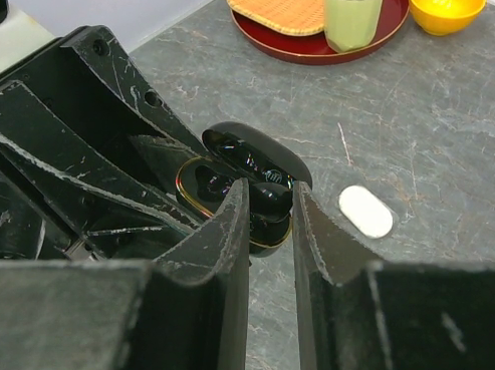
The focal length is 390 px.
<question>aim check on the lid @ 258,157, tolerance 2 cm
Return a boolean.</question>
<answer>true</answer>
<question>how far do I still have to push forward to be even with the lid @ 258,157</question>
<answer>about 1.9 cm</answer>
